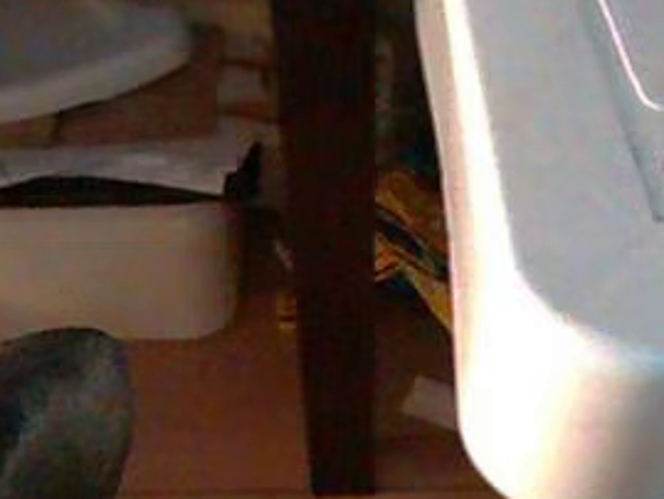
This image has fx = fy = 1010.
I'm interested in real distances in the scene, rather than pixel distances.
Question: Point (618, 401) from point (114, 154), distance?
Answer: 76.7 cm

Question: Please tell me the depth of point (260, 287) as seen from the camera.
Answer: 107.4 cm

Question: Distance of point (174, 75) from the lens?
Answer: 94.4 cm

